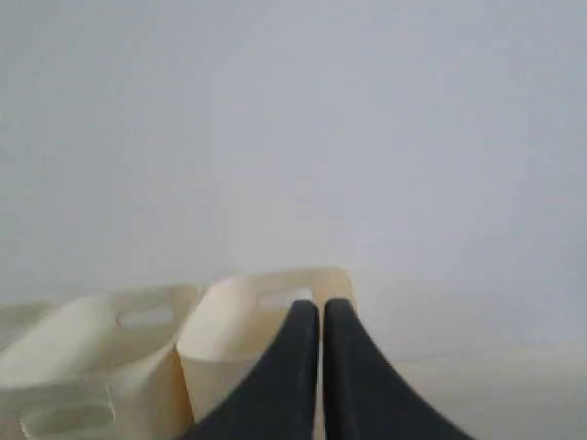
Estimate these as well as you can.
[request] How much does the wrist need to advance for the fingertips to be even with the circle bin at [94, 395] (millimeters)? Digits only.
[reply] 259
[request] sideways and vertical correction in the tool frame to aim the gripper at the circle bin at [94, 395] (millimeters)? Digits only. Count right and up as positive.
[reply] (-199, -245)
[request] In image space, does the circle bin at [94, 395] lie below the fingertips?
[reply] yes
